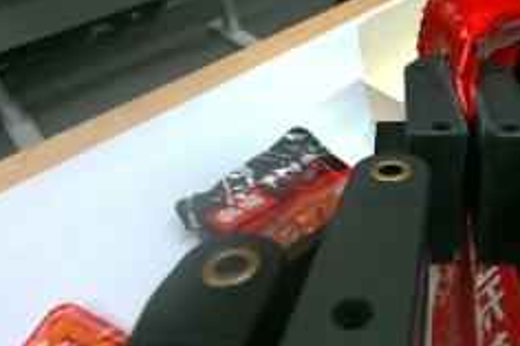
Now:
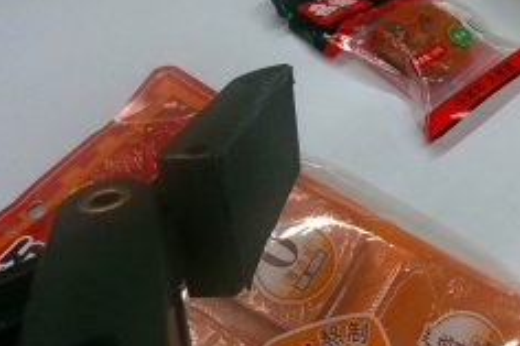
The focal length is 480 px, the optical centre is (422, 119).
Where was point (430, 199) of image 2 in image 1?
out of view
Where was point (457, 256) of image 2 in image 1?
out of view
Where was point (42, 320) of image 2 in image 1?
on the gripper
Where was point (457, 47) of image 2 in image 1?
hidden
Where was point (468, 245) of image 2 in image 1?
out of view
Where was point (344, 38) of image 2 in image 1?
hidden
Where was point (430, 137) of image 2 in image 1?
hidden
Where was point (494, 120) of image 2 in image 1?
hidden
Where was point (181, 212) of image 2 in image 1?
on the gripper
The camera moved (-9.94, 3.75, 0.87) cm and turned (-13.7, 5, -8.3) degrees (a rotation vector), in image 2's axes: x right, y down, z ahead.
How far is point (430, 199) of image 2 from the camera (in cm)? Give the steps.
In image 1: out of view, so can't triangulate
Depth by eye ≈ 25.2 cm
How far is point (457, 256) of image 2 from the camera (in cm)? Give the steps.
In image 1: out of view, so can't triangulate
Depth by eye ≈ 23.1 cm
